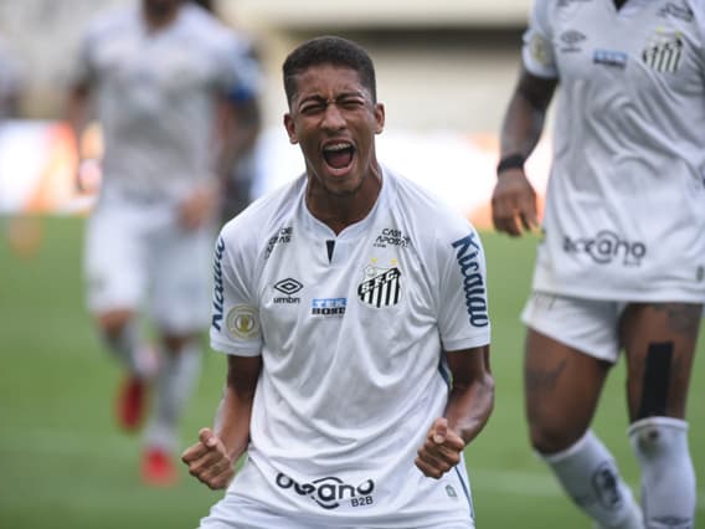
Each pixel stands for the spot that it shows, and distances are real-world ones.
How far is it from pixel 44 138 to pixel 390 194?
3940 cm

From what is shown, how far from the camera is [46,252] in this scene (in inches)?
1592

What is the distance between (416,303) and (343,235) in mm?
326

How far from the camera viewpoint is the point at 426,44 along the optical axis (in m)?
75.1

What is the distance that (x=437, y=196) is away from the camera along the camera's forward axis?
367 inches

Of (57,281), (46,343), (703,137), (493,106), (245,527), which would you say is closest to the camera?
(245,527)

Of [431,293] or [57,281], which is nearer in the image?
[431,293]

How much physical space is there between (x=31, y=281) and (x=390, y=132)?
1516 centimetres

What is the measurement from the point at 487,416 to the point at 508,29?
63.0 m

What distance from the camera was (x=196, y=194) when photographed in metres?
18.9

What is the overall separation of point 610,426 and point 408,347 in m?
12.4

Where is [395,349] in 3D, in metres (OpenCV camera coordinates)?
(0.12, 0.24, 9.13)

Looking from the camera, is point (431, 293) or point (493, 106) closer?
point (431, 293)

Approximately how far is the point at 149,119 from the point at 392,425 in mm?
10001

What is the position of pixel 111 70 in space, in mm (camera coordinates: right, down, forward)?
(-1396, -1123, 18826)

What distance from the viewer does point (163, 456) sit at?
1861 cm

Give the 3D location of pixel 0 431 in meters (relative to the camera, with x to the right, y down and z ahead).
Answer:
(-2.32, 1.10, 21.47)

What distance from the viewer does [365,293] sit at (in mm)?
9156

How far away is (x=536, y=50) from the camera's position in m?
12.0

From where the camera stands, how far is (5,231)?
145 feet

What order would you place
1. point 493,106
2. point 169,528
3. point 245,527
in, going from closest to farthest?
1. point 245,527
2. point 169,528
3. point 493,106

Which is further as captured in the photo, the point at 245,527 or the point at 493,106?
the point at 493,106

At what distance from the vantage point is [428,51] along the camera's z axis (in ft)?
245
